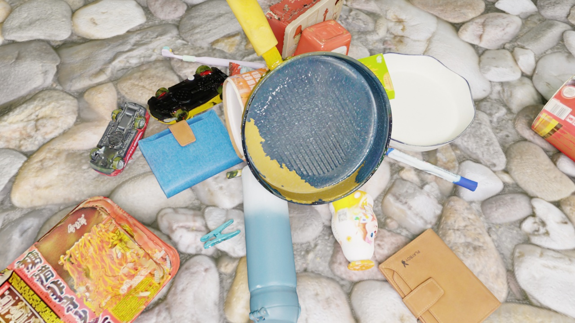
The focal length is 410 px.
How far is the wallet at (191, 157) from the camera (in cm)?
63.7
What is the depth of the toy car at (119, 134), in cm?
63.5
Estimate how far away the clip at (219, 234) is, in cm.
57.9
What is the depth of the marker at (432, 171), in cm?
65.1
